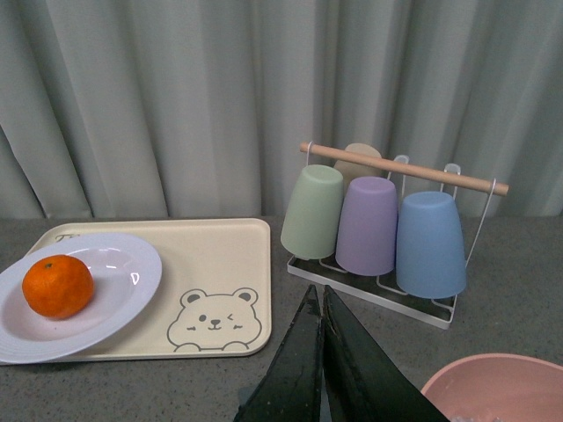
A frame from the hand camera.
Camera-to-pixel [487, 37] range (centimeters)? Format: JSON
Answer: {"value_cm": 53.3}
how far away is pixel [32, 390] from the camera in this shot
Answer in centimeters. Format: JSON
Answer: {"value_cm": 37.0}
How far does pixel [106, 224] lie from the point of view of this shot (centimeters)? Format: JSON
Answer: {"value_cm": 63.5}
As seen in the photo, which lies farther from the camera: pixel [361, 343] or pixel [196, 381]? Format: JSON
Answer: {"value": "pixel [196, 381]"}
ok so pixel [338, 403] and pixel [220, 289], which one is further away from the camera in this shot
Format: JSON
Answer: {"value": "pixel [220, 289]"}
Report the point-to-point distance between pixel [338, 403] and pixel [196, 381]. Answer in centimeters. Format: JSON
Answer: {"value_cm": 34.6}
